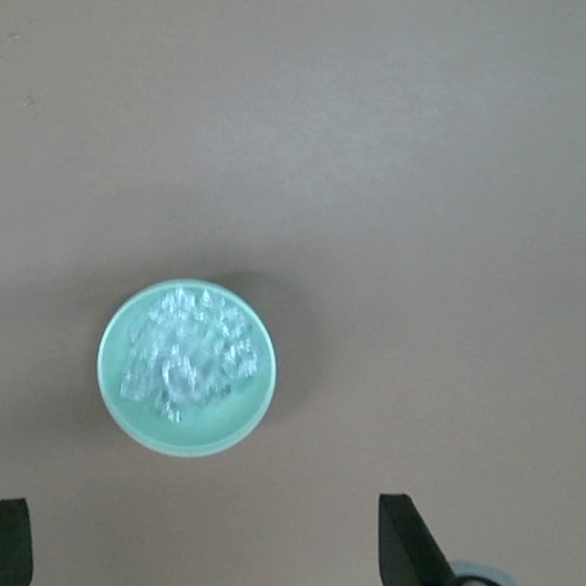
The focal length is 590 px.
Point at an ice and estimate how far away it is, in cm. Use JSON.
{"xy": [192, 354], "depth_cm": 47.2}
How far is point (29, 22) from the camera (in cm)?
46.2
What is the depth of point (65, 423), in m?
0.51
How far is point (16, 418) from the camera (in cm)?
51.0
